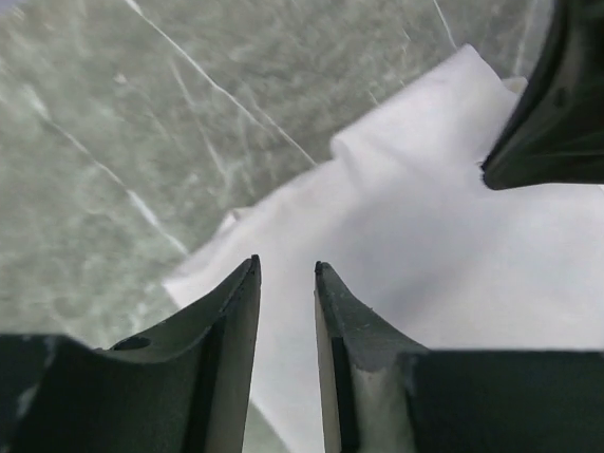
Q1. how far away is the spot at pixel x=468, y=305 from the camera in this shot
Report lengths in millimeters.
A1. about 265 mm

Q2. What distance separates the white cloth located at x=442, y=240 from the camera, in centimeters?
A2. about 26.7 cm

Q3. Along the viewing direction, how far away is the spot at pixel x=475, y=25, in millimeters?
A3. about 308 mm

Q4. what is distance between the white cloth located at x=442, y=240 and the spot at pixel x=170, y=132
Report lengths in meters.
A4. about 0.201 m

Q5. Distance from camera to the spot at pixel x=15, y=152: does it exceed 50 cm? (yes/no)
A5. no

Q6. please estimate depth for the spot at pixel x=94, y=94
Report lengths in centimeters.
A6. about 29.3 cm

